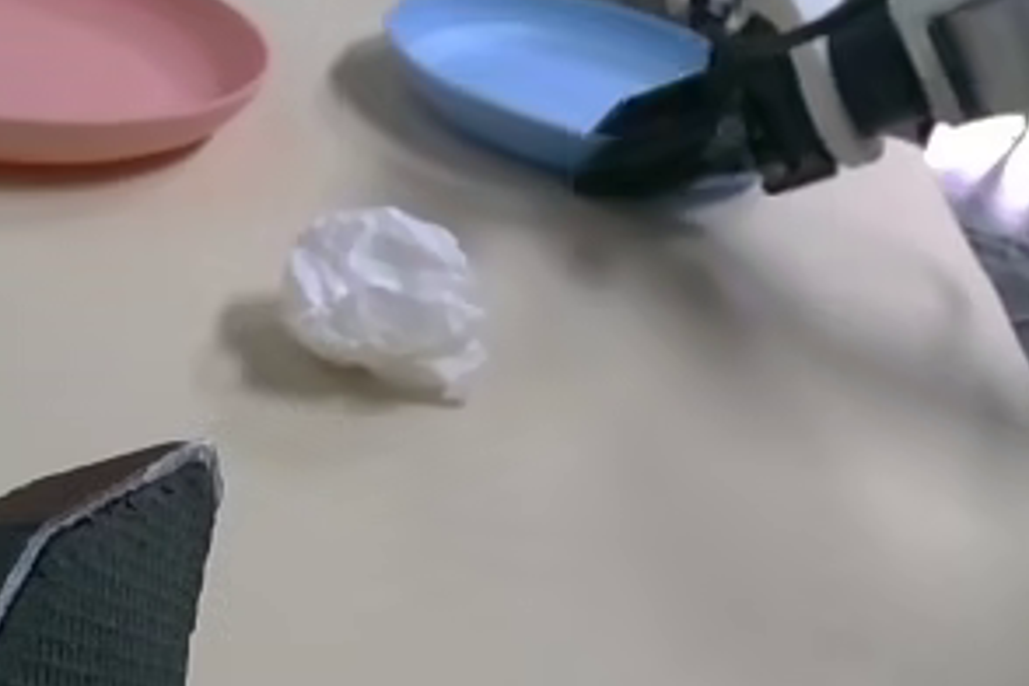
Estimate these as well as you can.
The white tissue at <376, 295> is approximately 56 mm in width.
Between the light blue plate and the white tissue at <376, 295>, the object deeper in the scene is the light blue plate.
